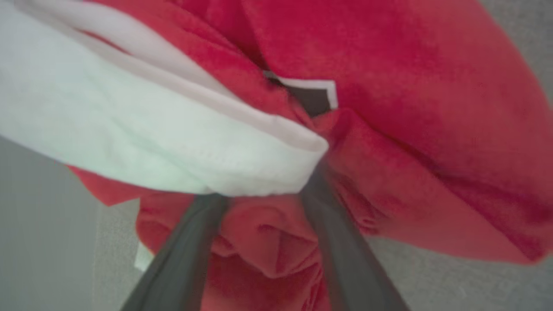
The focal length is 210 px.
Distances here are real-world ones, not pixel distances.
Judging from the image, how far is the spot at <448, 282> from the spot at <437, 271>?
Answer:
0.007 m
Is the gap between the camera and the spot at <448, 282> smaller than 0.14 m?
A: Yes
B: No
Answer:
A
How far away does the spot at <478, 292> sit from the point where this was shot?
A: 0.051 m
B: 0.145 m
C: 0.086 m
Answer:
C
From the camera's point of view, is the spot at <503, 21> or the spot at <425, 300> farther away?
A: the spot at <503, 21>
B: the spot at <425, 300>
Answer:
B
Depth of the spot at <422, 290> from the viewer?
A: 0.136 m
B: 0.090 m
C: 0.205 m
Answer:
B
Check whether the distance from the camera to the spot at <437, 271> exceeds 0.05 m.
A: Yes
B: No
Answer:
A
